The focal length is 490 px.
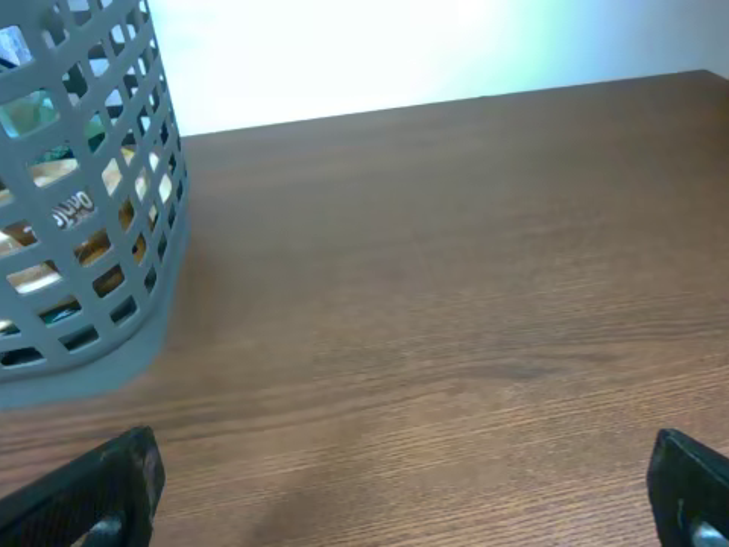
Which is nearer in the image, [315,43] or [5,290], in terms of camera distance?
[5,290]

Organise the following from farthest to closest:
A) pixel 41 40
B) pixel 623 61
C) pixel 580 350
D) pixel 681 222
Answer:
pixel 623 61 → pixel 681 222 → pixel 580 350 → pixel 41 40

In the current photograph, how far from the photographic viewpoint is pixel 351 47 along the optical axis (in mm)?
556

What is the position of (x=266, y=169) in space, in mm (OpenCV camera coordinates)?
(-98, -105, 508)

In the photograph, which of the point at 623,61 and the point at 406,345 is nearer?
the point at 406,345

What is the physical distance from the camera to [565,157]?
473mm

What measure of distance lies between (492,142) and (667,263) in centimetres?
23.2

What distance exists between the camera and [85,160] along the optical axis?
23.2 centimetres

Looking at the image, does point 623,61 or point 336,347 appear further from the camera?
point 623,61

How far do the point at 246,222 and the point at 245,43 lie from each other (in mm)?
231

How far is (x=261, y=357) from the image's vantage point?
316 millimetres

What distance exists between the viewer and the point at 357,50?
0.559 metres

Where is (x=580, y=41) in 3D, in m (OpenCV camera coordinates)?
(0.266, -0.284, 0.580)

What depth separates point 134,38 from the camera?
302 mm

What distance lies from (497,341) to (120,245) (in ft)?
0.724

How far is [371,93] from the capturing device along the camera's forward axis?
592 millimetres

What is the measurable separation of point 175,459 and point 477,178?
0.337m

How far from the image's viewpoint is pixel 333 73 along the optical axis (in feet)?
1.877

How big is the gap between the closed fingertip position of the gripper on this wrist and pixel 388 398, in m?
0.190

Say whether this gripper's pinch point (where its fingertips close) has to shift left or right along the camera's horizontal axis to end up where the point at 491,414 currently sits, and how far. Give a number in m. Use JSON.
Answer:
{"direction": "right", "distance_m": 0.062}

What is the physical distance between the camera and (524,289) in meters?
0.337

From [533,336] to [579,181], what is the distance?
204 millimetres

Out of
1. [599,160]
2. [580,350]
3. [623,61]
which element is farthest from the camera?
[623,61]

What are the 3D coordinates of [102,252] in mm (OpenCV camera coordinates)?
(-131, -10, 259)

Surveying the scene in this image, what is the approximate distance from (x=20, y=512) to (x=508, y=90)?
645 millimetres

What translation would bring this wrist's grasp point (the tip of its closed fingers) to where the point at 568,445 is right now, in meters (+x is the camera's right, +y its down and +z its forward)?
(0.098, 0.055, 0.151)

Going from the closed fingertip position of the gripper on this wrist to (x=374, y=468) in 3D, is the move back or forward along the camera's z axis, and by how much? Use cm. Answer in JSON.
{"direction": "forward", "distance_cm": 15.5}
